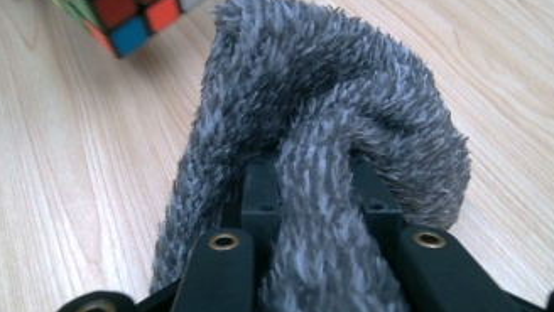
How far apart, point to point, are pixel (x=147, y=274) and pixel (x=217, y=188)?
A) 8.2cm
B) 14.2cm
A
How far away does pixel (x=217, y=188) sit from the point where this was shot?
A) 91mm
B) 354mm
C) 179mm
A
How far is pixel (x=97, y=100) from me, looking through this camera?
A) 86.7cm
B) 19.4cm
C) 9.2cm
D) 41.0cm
B
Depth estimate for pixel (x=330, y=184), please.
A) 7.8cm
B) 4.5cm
A
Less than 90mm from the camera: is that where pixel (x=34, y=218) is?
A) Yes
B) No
B
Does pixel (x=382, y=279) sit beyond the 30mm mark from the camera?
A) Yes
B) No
A
